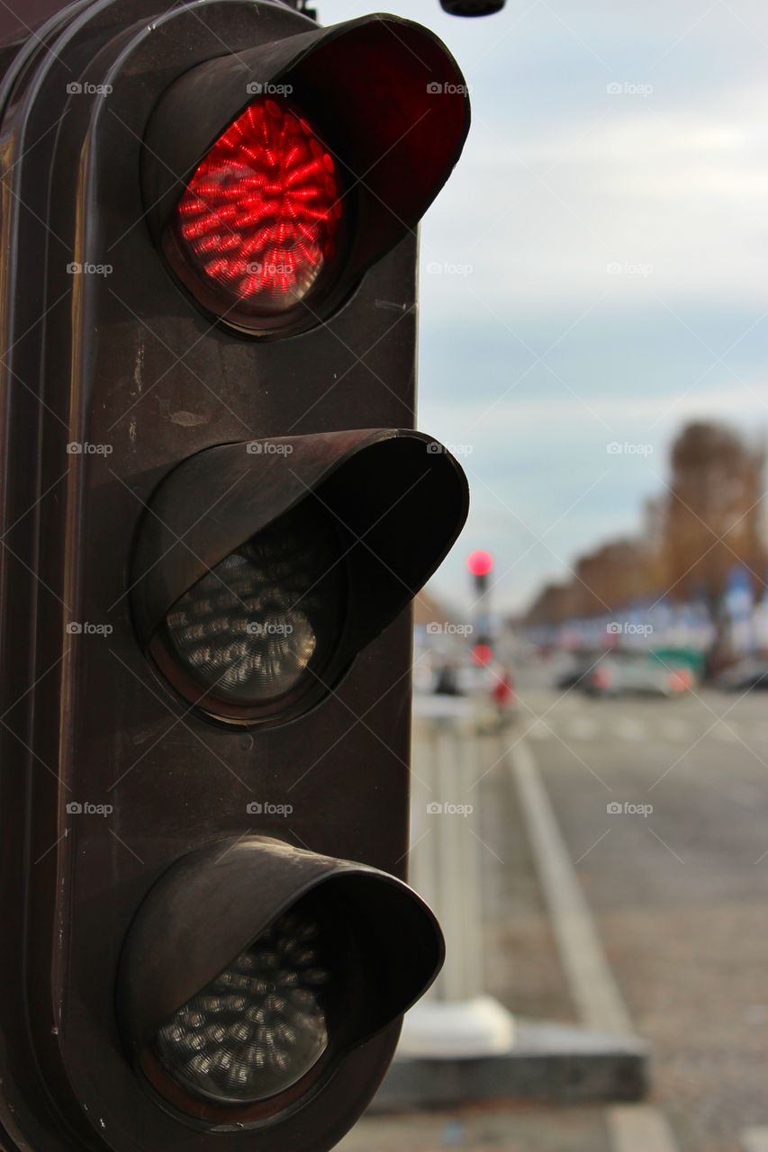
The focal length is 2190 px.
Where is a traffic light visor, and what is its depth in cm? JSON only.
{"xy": [288, 562], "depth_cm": 187.9}
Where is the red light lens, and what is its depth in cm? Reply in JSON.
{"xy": [259, 216], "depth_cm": 193.5}
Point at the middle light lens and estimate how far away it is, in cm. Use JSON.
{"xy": [266, 612], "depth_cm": 186.1}
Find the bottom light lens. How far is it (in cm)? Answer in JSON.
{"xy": [255, 1020], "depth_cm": 180.1}
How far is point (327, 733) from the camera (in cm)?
191.5
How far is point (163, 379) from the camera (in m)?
1.84
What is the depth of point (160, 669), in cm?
181.6
